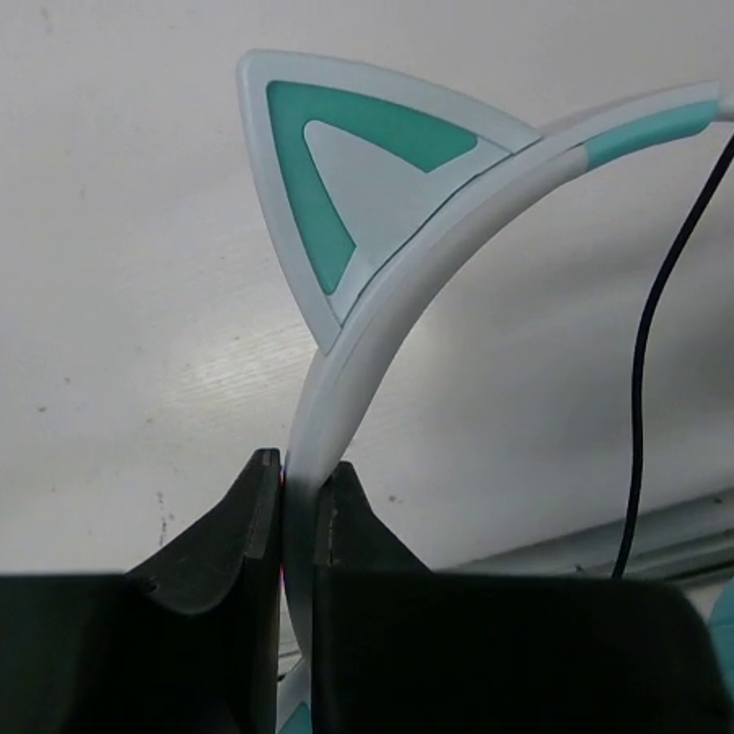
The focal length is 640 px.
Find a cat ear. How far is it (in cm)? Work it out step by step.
Pixel: (362, 150)
Edges: (245, 57), (417, 228)
Size in pixels = sqrt((417 - 245)^2 + (228 - 57)^2) = 243 px
Real size: about 4.1 cm
Distance = focal length * real size / size in pixels = 640 * 4.1 / 243 = 10.8 cm
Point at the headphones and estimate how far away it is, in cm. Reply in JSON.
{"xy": [388, 174], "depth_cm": 11.1}
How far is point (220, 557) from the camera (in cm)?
8.7
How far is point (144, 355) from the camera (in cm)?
37.3
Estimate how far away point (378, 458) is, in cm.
35.2
